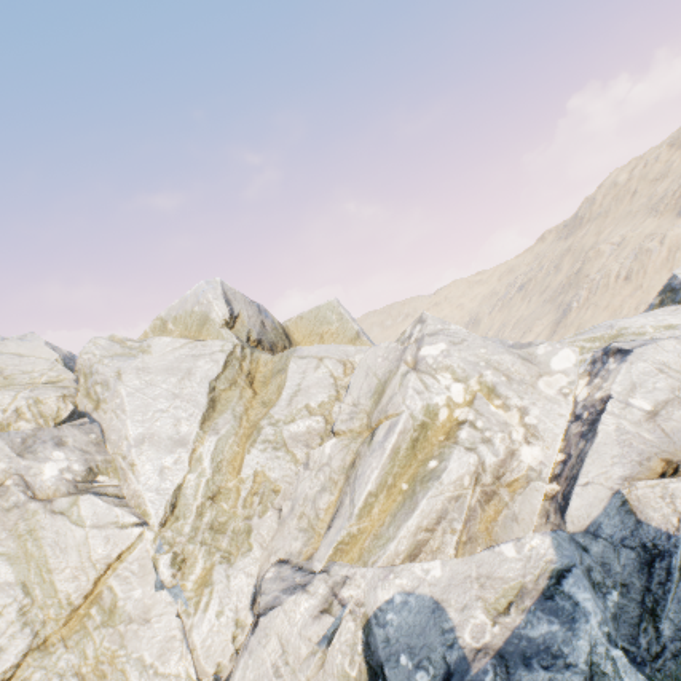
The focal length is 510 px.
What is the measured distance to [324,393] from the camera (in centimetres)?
1778

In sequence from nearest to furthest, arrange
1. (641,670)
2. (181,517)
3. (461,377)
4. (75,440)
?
(641,670), (461,377), (181,517), (75,440)

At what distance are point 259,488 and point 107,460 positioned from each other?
215 inches

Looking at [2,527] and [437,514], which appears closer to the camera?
[437,514]

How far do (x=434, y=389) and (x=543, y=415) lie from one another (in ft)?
8.72

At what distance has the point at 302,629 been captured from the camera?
1030 centimetres

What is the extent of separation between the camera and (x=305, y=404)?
687 inches

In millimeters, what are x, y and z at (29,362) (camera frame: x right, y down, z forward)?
(-13752, 1092, 22355)

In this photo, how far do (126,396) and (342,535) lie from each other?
32.2 ft

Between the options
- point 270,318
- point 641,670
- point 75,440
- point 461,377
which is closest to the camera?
point 641,670

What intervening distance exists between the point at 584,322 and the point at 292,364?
7053 centimetres

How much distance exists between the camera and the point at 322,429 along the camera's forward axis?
16907 mm

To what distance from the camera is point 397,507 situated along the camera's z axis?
11.4 meters

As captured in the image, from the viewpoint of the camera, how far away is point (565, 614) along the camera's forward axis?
7531 mm

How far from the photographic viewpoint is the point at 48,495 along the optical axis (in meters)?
15.5

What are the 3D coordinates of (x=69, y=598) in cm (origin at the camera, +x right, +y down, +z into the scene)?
(-768, 735, 1365)

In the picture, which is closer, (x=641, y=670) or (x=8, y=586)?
(x=641, y=670)

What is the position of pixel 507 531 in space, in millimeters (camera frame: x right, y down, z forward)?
(3623, 4185, 10734)

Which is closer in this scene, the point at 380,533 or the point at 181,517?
the point at 380,533

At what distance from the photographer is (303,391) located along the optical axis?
58.5 ft

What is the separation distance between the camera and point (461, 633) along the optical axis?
326 inches

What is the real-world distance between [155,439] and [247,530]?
439 centimetres

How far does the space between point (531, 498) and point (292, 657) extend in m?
6.10
